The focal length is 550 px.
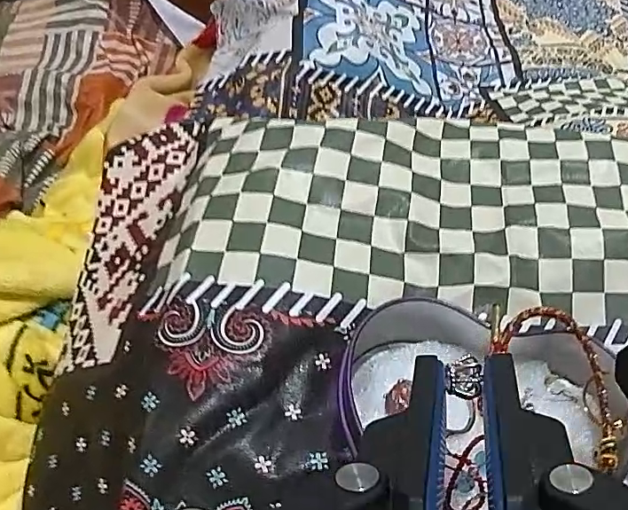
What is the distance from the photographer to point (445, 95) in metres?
0.45

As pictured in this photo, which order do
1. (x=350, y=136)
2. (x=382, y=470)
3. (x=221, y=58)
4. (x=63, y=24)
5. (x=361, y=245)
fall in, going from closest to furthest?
(x=382, y=470) < (x=361, y=245) < (x=350, y=136) < (x=221, y=58) < (x=63, y=24)

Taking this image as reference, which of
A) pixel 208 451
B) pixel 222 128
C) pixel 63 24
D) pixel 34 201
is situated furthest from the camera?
pixel 63 24

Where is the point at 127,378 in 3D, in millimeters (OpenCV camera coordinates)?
(-73, 46, 196)

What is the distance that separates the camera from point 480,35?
1.601 ft

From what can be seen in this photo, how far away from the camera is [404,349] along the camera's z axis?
0.18 meters

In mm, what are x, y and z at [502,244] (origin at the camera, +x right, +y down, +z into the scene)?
(80, -4, 223)

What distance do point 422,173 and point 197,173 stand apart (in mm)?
109

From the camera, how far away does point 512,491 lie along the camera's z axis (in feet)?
0.24

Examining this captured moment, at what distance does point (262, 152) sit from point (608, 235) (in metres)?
0.16

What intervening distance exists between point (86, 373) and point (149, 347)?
45 millimetres

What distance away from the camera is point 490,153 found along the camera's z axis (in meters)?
0.26

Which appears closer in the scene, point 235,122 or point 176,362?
point 176,362

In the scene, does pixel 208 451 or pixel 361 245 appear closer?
pixel 208 451

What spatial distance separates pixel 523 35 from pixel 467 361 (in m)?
0.43

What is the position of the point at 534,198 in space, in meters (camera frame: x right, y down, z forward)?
(0.101, -0.026, 0.237)

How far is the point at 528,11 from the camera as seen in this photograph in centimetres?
51.6

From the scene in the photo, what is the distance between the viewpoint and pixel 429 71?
45.4 centimetres

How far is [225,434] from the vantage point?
0.18 meters

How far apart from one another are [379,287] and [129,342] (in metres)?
0.10

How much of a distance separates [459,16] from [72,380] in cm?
47.3

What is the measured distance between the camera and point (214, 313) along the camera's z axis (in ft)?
0.67

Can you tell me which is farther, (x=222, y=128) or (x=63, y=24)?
(x=63, y=24)
